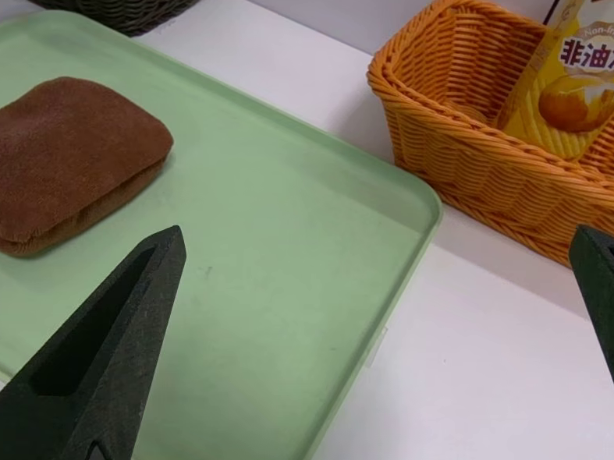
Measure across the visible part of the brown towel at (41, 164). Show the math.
True size ≈ 8.4 cm
Edge pixels: (5, 106), (82, 230)
Size in pixels = √((82 - 5)² + (230 - 106)²) = 146 px
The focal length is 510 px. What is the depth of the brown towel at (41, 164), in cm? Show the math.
Depth = focal length × true size / size in pixels = 510 × 8.4 / 146 = 29.3 cm
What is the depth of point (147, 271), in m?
0.098
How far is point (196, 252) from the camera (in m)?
0.312
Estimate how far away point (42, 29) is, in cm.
42.3
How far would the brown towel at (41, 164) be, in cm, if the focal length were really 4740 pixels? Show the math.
Depth = focal length × true size / size in pixels = 4740 × 8.4 / 146 = 272.7 cm
